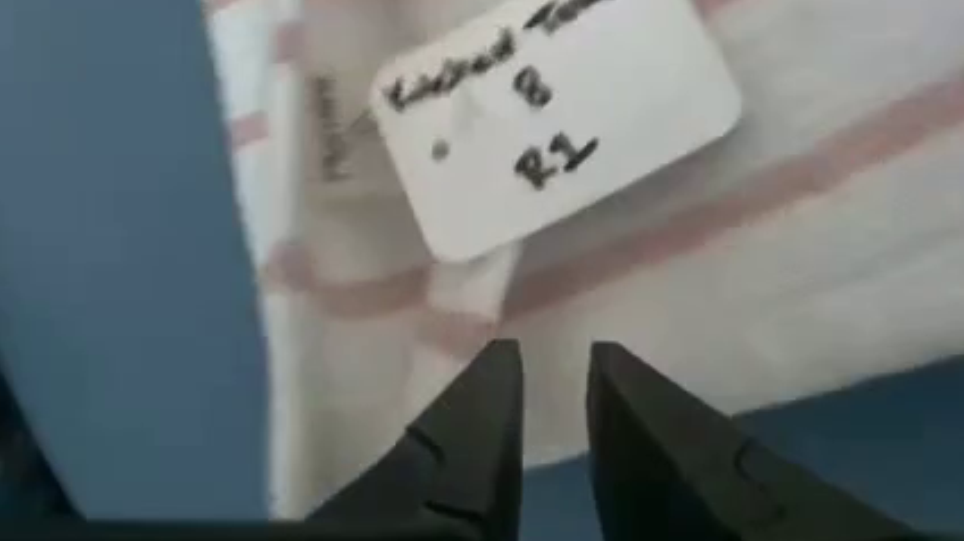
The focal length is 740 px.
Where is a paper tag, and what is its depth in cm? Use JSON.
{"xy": [574, 89], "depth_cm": 11.9}
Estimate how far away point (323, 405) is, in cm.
15.2
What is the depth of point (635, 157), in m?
0.115
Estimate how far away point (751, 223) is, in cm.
11.3
